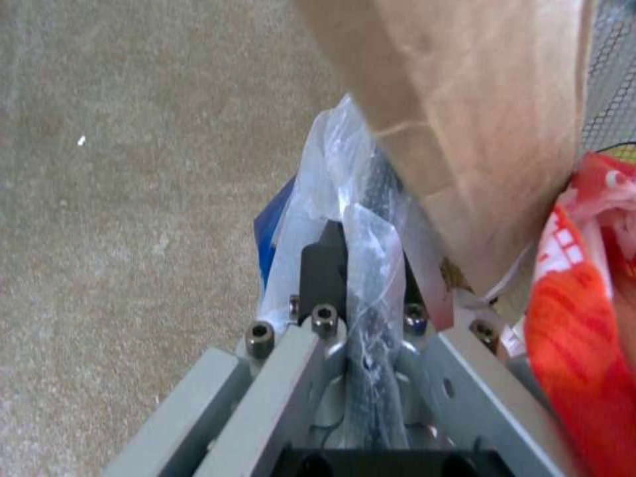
### From the camera's viewpoint, is the spot at x=136, y=332 closer in than the spot at x=315, y=180?
Options: Yes | No
No

### From the camera's viewpoint, is the spot at x=126, y=44 closer in than the spot at x=163, y=436?
Options: Yes | No
No

### From the camera's viewpoint, is the spot at x=66, y=337 closer in than the spot at x=62, y=106?
Options: Yes | No
Yes

### Depth to the spot at x=45, y=405, please.
Options: 36 centimeters | 21 centimeters | 8 centimeters | 13 centimeters
36 centimeters

